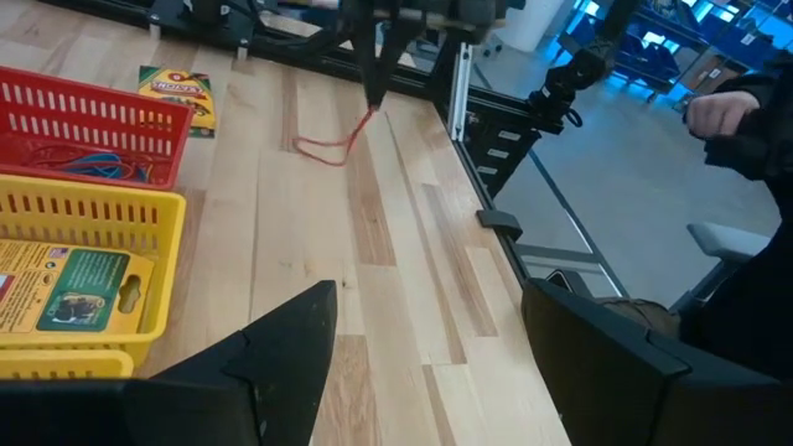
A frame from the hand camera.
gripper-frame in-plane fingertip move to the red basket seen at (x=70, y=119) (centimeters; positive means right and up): (-28.7, 2.7)
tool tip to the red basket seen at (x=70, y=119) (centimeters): 37.9
